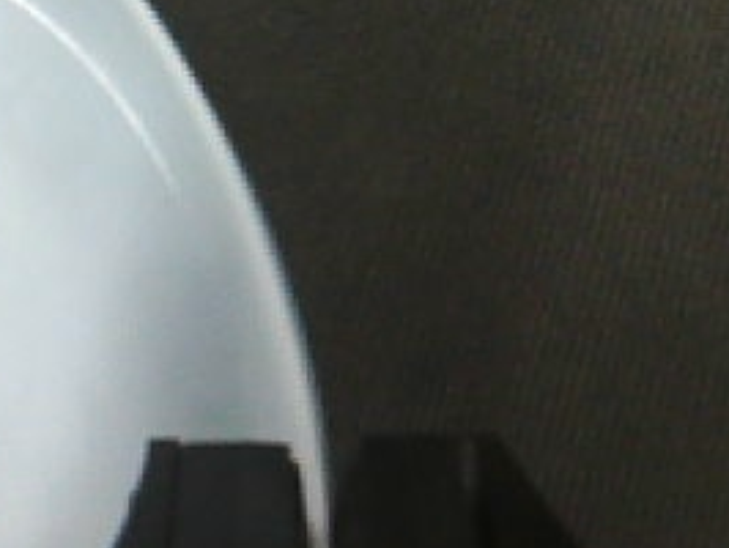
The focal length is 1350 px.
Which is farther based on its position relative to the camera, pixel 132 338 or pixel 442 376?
pixel 442 376

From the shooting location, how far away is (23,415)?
153mm

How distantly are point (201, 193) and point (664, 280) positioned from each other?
156mm

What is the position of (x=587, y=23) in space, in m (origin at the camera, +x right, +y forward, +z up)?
(0.049, 0.293, 0.055)

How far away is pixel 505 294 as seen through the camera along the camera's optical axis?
278 mm

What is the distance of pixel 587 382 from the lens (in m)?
0.27

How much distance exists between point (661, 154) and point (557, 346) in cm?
4.7

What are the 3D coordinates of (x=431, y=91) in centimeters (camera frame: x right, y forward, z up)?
(1.4, 28.8, 3.9)

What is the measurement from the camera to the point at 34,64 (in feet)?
0.50

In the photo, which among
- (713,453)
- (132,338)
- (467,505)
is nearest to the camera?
(467,505)

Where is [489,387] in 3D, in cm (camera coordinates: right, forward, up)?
(2.5, 27.4, -2.2)

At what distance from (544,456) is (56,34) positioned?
0.15m

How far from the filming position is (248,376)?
139mm

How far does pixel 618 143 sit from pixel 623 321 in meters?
0.04

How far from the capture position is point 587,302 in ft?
0.91

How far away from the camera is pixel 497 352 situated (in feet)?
0.90

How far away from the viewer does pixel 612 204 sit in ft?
0.93

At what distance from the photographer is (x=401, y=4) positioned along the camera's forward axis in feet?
0.96

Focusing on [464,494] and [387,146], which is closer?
[464,494]

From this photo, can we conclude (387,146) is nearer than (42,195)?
No

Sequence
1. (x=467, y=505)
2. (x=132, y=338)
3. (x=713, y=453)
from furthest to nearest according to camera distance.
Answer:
(x=713, y=453)
(x=132, y=338)
(x=467, y=505)

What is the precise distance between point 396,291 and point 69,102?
13.5 cm
